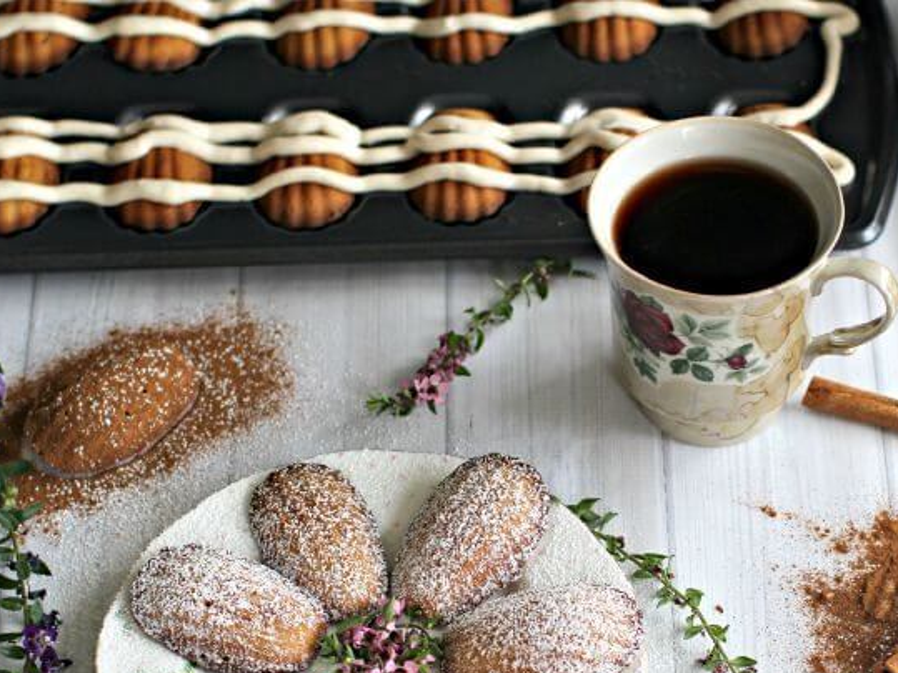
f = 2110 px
[request] How far back from the lens is the purple flower sprig seen at (717, 658)?
A) 789 millimetres B) 190 millimetres C) 491 millimetres D) 305 millimetres
[reply] A) 789 millimetres
[request] How far into the scene is the madeleine cookie seen at (543, 643), counting from the camera?
A) 139 millimetres B) 751 millimetres C) 244 millimetres D) 428 millimetres
[reply] B) 751 millimetres
[request] How long would a straight line from the madeleine cookie seen at (543, 643) to the purple flower sprig seen at (717, 658) be?
A) 48 millimetres B) 75 millimetres C) 118 millimetres
[reply] B) 75 millimetres
